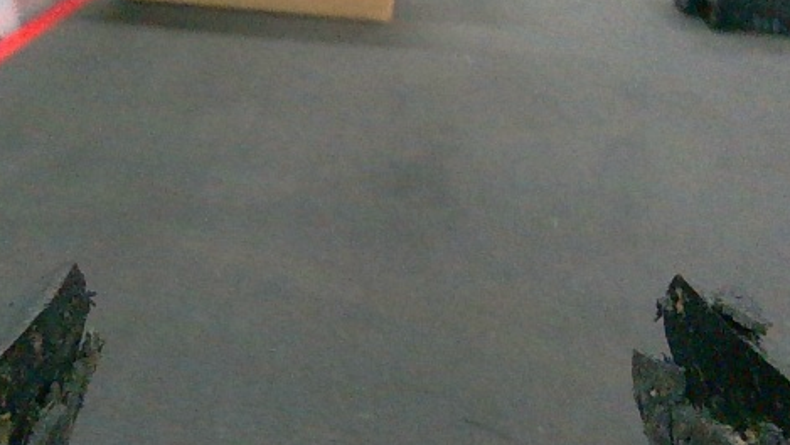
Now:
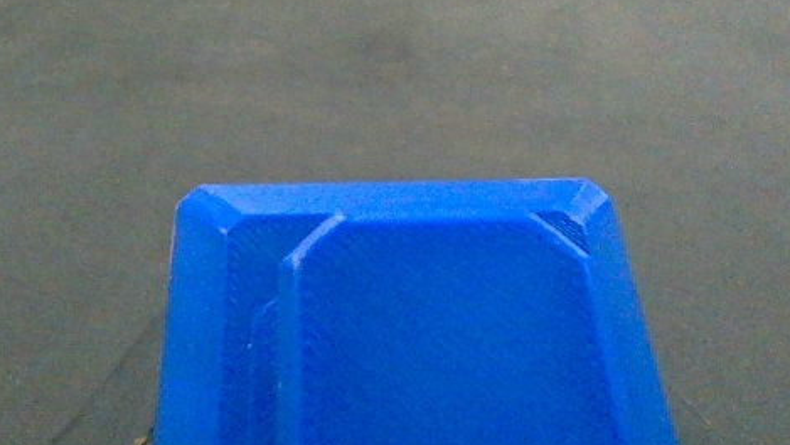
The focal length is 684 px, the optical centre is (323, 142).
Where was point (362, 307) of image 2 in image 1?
out of view
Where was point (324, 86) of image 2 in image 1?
[344, 240]
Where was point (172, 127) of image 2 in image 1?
[165, 292]
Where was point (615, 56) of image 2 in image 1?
[685, 210]
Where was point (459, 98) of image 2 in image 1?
[498, 266]
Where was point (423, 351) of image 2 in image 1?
out of view
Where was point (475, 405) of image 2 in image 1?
out of view
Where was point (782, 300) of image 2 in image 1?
out of view
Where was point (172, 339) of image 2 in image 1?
on the gripper
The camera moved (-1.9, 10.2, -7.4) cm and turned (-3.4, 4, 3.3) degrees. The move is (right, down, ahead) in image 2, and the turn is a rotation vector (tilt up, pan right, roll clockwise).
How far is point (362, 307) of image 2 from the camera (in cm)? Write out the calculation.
Match in image 1: out of view, so can't triangulate
Depth by eye ≈ 6.4 cm
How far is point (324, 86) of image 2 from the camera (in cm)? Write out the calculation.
Match in image 1: (344, 240)
Lens distortion: small
Without the rotation = (344, 240) rotated by (3.4, -4, -3.3) degrees = (301, 199)
Parallax in y = 199 - 86 = 113 px
Pixels from centre = 199 - 142 = 57 px
Depth = (focal length × move down - pixels from centre × move ahead) / parallax = (684 × 10.2 - 57 × (-7.4)) / 113 = (6976.8 - (-421.8)) / 113 = 7398.6 / 113 = 65.5 cm
